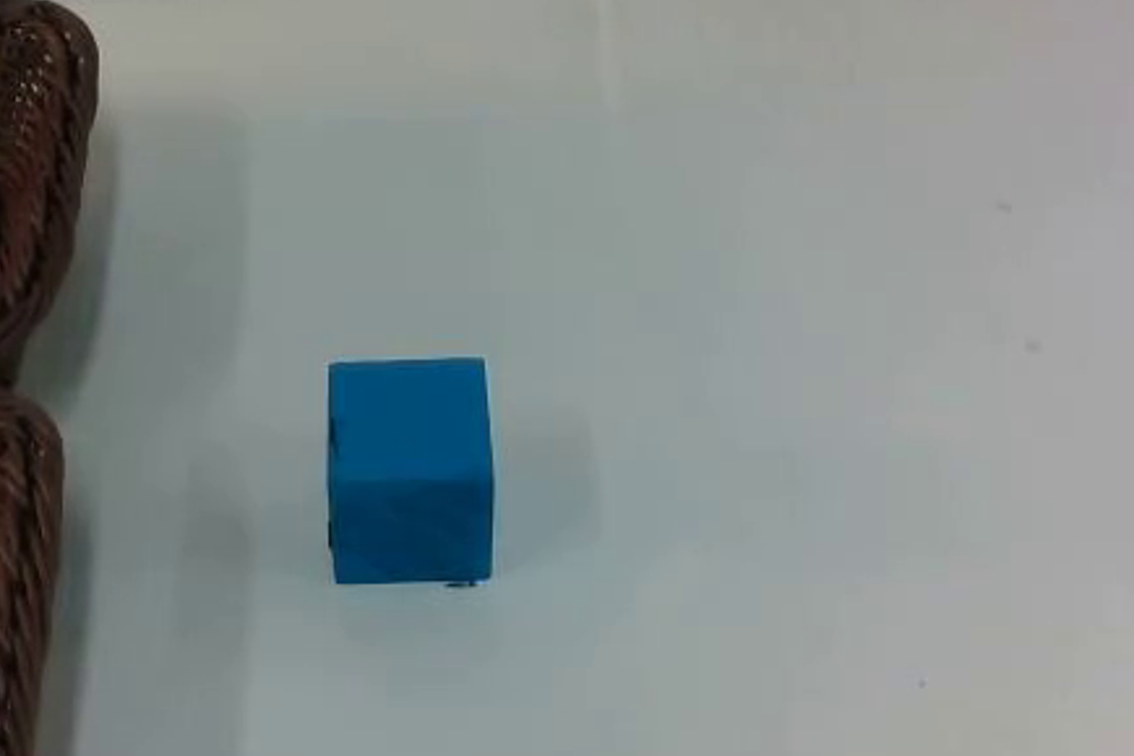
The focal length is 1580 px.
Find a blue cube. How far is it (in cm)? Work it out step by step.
Position in the image: (410, 462)
Opposite edges: (411, 361), (411, 580)
Size in pixels = 580 - 361 = 219 px
Physical size ≈ 6.7 cm
Distance from the camera = focal length · physical size / size in pixels = 1580 · 6.7 / 219 = 48.3 cm
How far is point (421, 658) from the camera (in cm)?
46.8
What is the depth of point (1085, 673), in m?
0.450
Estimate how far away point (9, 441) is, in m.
0.446
